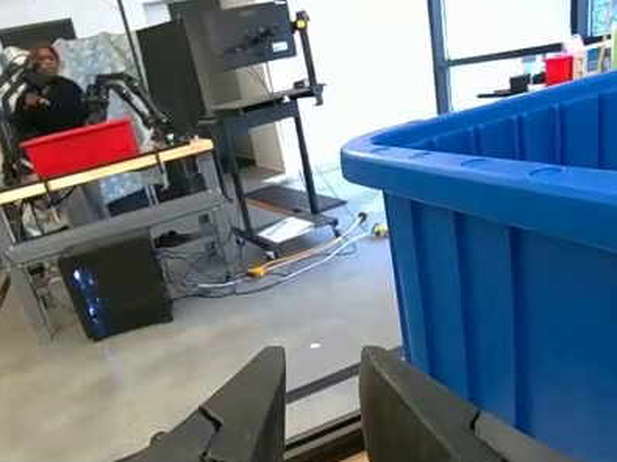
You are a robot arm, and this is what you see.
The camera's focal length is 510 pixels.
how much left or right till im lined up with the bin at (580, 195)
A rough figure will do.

right by 6 cm

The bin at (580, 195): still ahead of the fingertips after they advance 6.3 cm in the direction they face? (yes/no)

no

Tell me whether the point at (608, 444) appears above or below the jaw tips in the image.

below

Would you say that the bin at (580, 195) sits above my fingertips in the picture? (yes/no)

yes

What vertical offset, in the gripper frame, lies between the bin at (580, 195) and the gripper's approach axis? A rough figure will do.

up by 3 cm

